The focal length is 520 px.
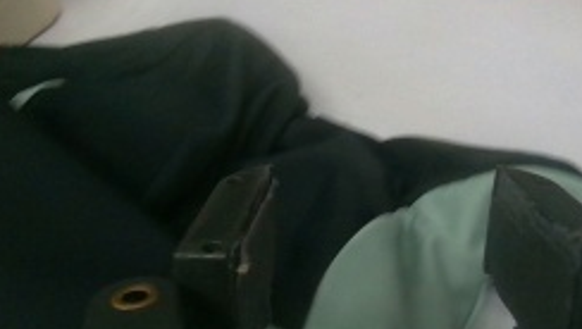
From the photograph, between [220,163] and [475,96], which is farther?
[475,96]

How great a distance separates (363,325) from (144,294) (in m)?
0.12

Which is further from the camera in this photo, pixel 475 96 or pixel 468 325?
pixel 475 96

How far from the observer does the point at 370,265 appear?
179 millimetres

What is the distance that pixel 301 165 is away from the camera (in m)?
0.22

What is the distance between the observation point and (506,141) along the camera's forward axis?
25.7 cm

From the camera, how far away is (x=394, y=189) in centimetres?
23.0

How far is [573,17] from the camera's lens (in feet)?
1.02

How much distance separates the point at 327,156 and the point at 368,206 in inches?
1.09

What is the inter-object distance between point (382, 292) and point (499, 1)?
0.25m

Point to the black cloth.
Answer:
[98, 168]

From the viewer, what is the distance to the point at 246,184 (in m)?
0.10

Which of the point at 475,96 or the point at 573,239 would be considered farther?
the point at 475,96

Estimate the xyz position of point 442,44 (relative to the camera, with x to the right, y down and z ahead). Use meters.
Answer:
(0.095, -0.075, 0.320)

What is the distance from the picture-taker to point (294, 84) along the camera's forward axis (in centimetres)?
28.1

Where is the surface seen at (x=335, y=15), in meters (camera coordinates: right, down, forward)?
(0.032, -0.105, 0.366)

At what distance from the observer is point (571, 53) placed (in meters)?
0.29

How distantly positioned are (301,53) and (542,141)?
0.534 ft
